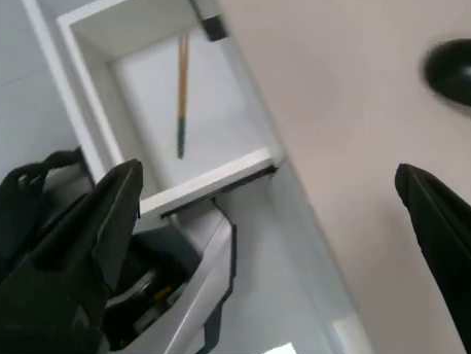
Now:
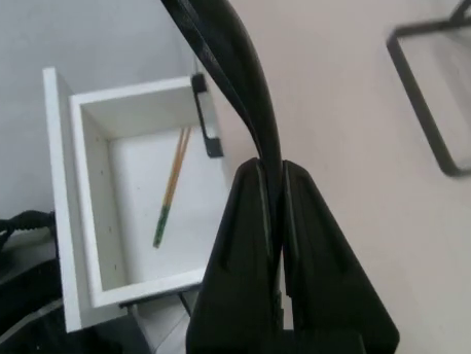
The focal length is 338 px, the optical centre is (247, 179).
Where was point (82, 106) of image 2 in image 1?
[72, 27]
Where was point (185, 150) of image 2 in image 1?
[188, 59]
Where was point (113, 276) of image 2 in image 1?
[147, 189]
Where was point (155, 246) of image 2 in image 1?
[180, 157]
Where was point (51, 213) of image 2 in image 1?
[77, 149]
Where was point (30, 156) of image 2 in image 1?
[40, 103]
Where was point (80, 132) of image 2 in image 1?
[78, 54]
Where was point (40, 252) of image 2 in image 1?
[76, 187]
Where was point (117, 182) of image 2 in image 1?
[129, 103]
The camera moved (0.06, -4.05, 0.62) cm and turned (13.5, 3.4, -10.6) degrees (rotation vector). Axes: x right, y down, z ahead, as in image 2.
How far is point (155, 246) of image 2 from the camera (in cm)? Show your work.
Same point in image 1: (180, 157)
Lens distortion: small
Without the rotation = (180, 157) rotated by (-13.5, -3.4, 10.6) degrees = (156, 223)
Shift in y = 223 − 246 = -23 px
Pixels from centre = 223 − 179 = 44 px
Depth = (focal length × move down − pixels from centre × move ahead) / shift = (338 × (-4.05) − 44 × 0.62) / (-23) = (-1368.9 − 27.28) / (-23) = -1396.18 / (-23) = 60.7 cm
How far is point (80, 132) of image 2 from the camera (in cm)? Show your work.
Same point in image 1: (78, 54)
Lens distortion: small
Without the rotation = (78, 54) rotated by (-13.5, -3.4, 10.6) degrees = (83, 107)
Shift in y = 107 − 132 = -25 px
Pixels from centre = 107 − 179 = -72 px
Depth = (focal length × move down − pixels from centre × move ahead) / shift = (338 × (-4.05) − (-72) × 0.62) / (-25) = (-1368.9 − (-44.64)) / (-25) = -1324.26 / (-25) = 53.0 cm
